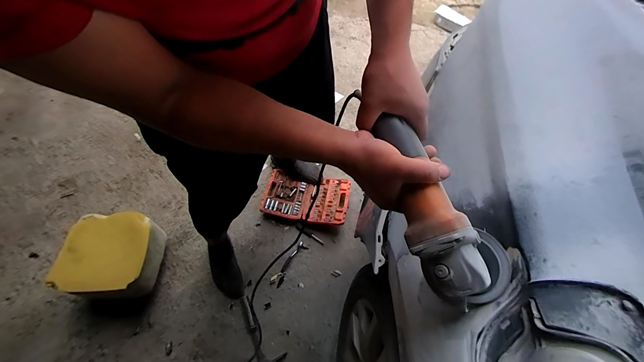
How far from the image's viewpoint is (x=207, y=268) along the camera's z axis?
3.711ft

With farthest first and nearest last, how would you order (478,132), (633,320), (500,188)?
(478,132) → (500,188) → (633,320)

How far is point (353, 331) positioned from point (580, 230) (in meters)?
0.739

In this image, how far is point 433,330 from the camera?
396 millimetres

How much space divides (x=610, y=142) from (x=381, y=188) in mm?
275

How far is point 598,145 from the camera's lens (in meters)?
0.332

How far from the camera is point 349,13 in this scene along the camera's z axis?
210.3 cm

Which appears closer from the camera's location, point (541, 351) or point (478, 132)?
point (541, 351)

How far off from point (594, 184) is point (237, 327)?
1.126 meters

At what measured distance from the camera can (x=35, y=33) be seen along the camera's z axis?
0.659 ft

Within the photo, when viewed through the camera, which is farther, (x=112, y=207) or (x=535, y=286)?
(x=112, y=207)

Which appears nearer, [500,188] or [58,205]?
[500,188]

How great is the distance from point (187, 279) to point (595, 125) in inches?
49.80

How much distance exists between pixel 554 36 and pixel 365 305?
0.764 metres

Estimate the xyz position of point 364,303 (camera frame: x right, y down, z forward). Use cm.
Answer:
(12.7, 36.7, 81.3)

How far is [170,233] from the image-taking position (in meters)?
1.192

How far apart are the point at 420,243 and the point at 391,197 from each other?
70mm

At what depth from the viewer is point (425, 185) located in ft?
1.078

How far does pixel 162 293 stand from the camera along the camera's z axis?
1.072m

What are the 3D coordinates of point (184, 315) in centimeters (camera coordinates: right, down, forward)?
(-52.6, 51.4, 103.8)

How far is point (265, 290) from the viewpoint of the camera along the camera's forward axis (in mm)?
1104

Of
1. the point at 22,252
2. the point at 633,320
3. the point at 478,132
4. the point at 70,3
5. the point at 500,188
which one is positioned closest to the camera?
the point at 70,3

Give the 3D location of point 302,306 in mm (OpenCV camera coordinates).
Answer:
(-79, 509, 1103)
